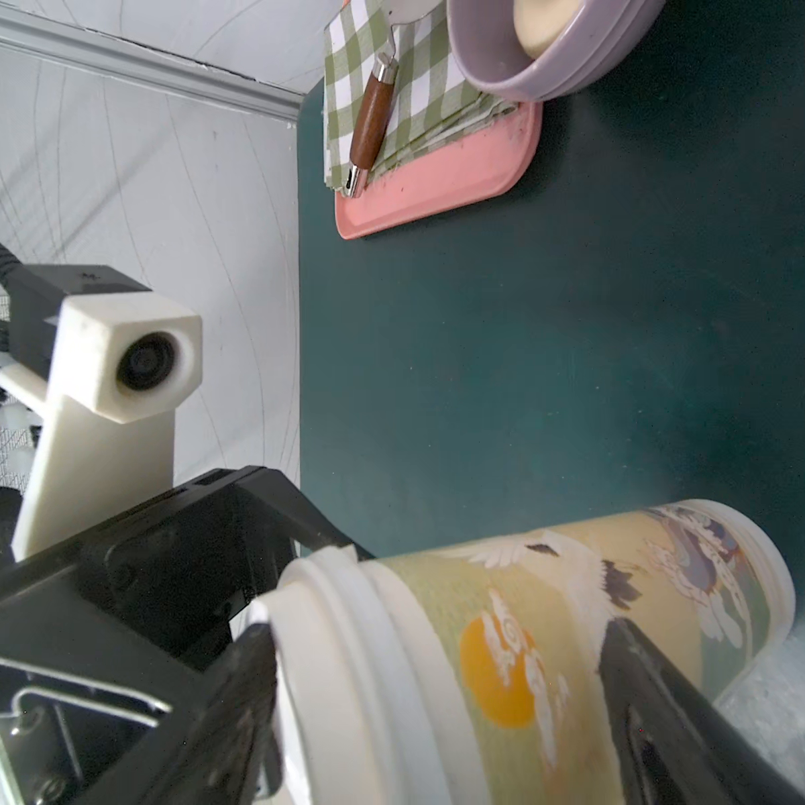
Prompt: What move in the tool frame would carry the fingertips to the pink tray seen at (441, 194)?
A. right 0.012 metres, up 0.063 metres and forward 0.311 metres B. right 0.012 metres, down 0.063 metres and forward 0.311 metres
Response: A. right 0.012 metres, up 0.063 metres and forward 0.311 metres

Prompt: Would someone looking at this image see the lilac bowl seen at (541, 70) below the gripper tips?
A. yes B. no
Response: B. no

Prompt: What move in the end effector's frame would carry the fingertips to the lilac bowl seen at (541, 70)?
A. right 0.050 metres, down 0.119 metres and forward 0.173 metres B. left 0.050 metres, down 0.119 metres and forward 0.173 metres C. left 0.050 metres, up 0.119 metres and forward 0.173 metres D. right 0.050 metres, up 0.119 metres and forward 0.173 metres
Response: D. right 0.050 metres, up 0.119 metres and forward 0.173 metres

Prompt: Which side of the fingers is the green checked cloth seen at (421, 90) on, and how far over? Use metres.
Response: Left 0.004 metres

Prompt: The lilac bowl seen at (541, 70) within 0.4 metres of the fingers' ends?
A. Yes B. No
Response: A. Yes

